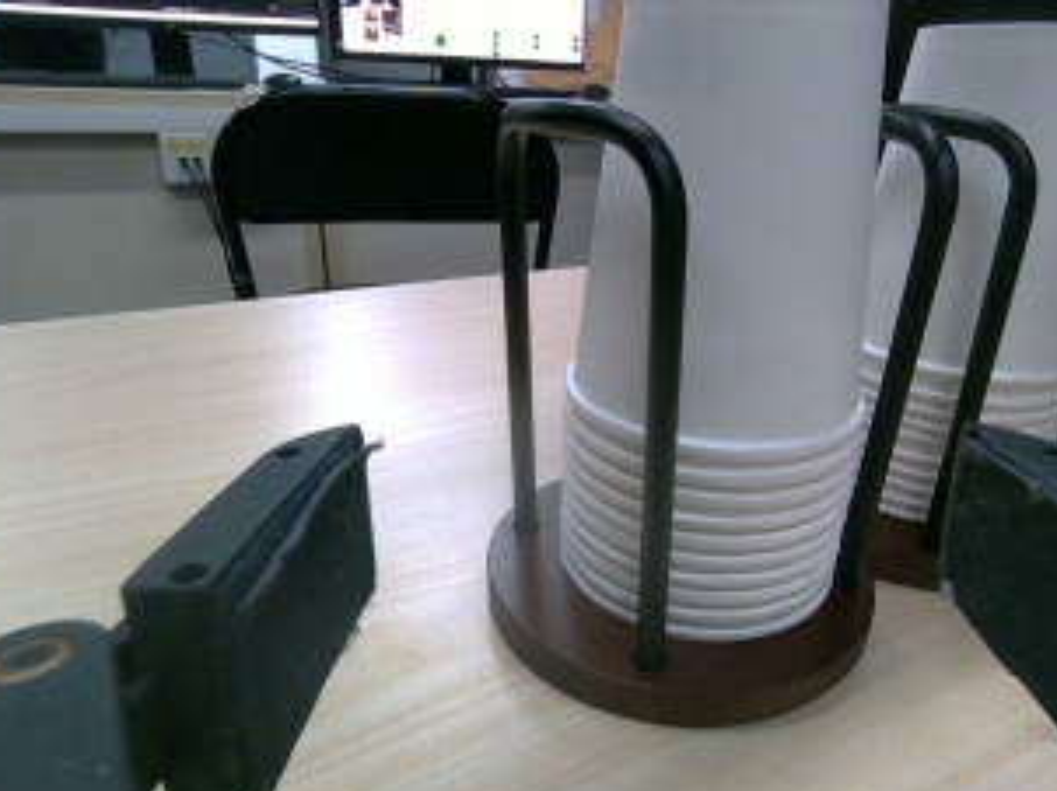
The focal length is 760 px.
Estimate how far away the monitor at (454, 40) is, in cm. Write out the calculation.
Physical size: about 59.7 cm
Endpoints: (330, 40), (582, 40)
Apparent size = 582 - 330 = 252 px
Distance from the camera = focal length * physical size / apparent size = 760 * 59.7 / 252 = 180.0 cm
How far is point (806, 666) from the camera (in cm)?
17.9
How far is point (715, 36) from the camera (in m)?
0.140
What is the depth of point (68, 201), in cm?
124.2
